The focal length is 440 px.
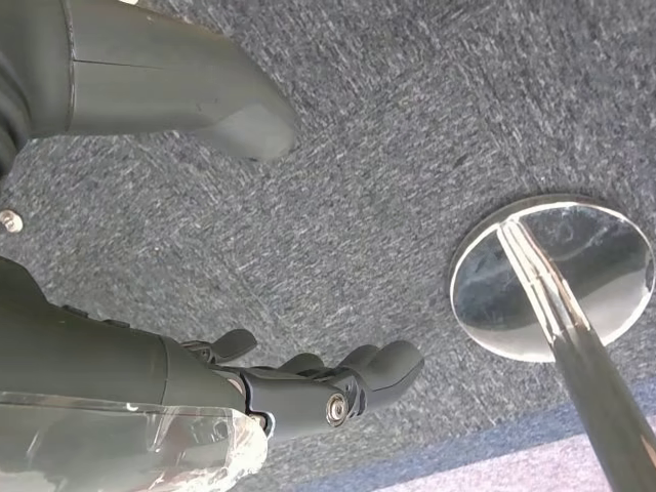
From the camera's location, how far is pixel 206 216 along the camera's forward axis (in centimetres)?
73.2

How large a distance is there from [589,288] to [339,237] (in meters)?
0.400

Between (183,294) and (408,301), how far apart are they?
0.413 m

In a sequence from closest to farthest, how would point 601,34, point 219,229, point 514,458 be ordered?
point 601,34 → point 219,229 → point 514,458

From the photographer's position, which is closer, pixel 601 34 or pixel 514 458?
pixel 601 34

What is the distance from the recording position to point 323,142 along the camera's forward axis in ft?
2.160

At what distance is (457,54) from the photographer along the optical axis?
0.590 m

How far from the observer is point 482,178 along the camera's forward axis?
26.33 inches

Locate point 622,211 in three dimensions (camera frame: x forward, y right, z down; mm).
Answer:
(679, 436, -51)

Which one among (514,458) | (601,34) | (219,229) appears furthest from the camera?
(514,458)

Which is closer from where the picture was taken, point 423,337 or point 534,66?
point 534,66

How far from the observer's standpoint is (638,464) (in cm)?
42.1

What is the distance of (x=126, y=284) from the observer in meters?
0.813

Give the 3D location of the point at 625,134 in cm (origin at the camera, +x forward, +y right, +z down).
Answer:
(62.7, 40.6, -15.2)

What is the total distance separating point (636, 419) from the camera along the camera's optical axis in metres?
0.458

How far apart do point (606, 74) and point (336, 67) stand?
0.349 m

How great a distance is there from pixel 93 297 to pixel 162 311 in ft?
0.462

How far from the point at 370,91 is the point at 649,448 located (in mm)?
511

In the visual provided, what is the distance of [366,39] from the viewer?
0.589 metres

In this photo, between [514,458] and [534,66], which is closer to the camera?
[534,66]

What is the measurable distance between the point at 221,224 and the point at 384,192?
10.81 inches

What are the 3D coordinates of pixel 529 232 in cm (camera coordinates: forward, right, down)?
(67.6, 29.9, -2.1)

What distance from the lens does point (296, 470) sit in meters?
1.041
